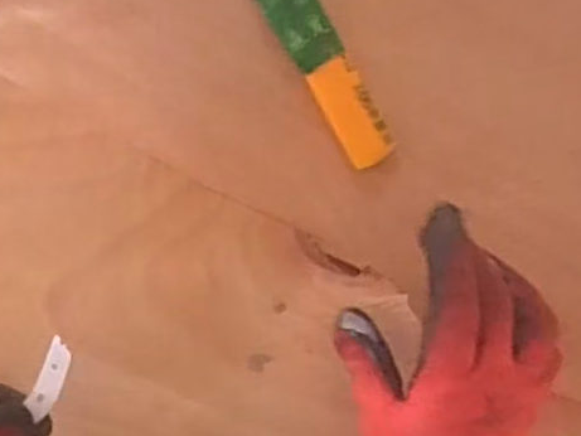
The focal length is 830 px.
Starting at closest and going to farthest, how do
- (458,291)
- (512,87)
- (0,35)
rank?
(458,291) → (0,35) → (512,87)

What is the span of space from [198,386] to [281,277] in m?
0.08

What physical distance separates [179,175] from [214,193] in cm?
2.2

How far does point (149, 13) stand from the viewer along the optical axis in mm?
467

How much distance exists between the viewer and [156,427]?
1.592 feet

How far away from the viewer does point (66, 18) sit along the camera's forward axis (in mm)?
455

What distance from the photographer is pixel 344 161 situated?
0.49 m

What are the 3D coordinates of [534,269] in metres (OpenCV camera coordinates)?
(0.143, 0.031, 0.511)

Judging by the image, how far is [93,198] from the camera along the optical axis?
464mm

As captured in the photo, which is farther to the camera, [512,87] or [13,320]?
[512,87]

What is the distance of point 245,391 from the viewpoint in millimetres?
488

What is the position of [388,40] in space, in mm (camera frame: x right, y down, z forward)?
(56, -103, 505)

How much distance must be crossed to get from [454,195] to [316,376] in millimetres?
132

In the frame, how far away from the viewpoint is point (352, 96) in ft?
1.58

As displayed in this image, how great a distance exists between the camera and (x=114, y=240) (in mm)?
467

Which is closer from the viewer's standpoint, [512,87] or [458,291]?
[458,291]

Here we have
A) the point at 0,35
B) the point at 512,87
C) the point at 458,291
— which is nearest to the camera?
the point at 458,291

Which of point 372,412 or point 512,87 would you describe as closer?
point 372,412

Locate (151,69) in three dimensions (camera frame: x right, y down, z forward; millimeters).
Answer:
(-78, -83, 464)

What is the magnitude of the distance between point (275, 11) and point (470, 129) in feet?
0.45

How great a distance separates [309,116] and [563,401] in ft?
0.76

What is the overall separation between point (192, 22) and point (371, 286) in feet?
0.59

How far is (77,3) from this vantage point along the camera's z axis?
1.502 ft
